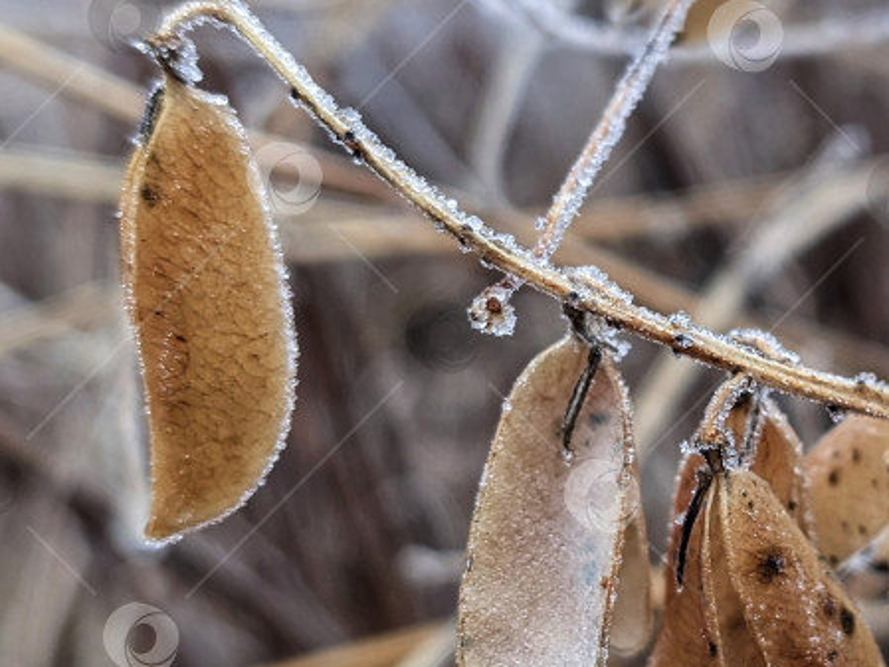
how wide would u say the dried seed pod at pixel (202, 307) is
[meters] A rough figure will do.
0.01

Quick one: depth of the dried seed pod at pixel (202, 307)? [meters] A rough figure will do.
0.10

